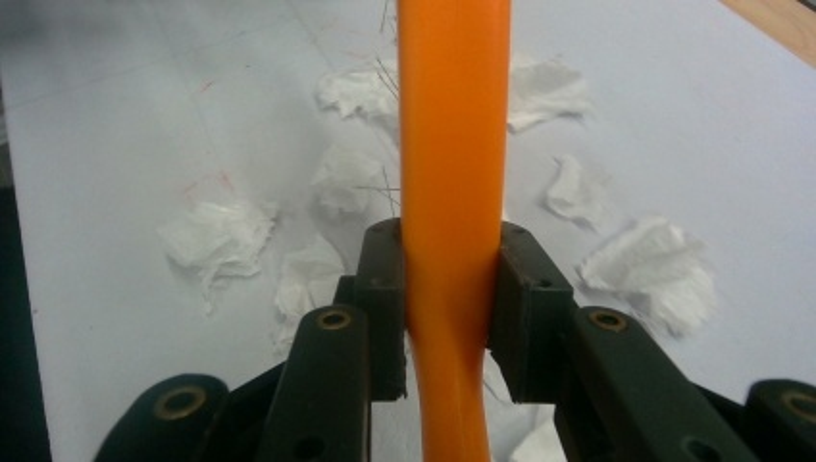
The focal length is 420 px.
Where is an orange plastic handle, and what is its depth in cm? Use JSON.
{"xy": [455, 31], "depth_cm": 7.7}
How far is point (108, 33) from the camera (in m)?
0.297
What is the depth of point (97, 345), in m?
0.195
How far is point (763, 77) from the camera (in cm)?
28.8
